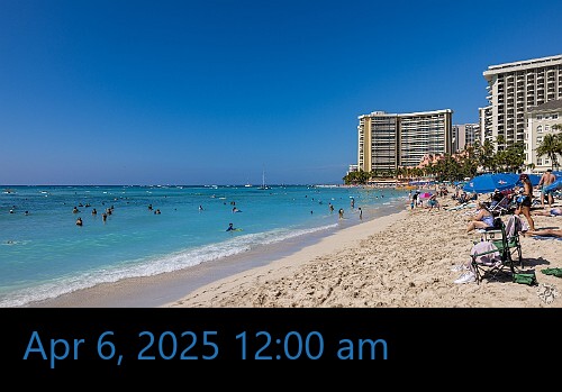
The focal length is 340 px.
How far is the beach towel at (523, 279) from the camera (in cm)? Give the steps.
Endpoints: (512, 279), (536, 279)
Actual size ~ 37.2 cm
Size in the image = 536 - 512 = 24 px
Distance = focal length * actual size / size in the image = 340 * 37.2 / 24 = 527.0 cm
